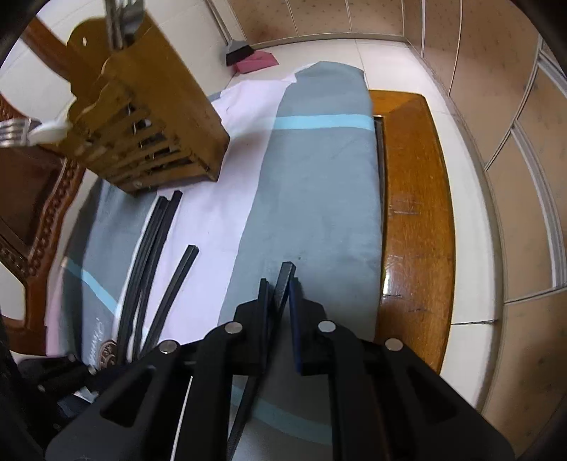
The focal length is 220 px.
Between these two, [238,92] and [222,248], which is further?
[238,92]

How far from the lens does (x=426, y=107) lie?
15.5 centimetres

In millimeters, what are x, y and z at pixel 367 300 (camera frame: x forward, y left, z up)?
(109, -48, -38)

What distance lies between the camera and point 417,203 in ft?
0.415

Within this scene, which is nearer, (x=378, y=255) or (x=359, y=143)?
(x=378, y=255)

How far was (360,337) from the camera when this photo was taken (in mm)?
102

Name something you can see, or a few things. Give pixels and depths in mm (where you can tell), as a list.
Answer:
- white spoon (50,133)
- single black chopstick (177,280): 155 mm
- glossy wooden table (415,213): 125 mm
- slatted wooden utensil holder (149,117): 110 mm

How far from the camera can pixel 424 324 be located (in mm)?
99

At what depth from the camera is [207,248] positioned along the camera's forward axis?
0.520 ft

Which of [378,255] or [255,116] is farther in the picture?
[255,116]

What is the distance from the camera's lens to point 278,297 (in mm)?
121

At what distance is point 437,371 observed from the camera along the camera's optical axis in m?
0.084

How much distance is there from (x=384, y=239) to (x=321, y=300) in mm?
54

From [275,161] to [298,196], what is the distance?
0.039 metres

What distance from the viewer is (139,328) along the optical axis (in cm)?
15.2

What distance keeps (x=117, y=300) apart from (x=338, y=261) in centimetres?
22.2

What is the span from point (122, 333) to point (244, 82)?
32.3 centimetres

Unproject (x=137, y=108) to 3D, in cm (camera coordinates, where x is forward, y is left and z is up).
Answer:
(10.1, 9.1, 7.8)
